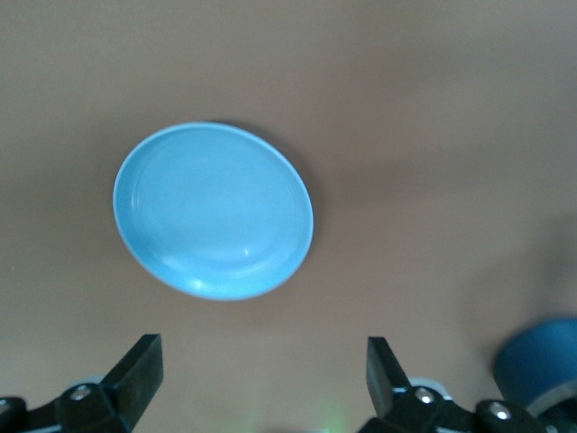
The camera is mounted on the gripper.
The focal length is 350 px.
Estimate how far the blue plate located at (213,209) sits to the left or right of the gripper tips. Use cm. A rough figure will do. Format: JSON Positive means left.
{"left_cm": 7}
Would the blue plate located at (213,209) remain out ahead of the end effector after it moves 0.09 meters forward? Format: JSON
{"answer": true}
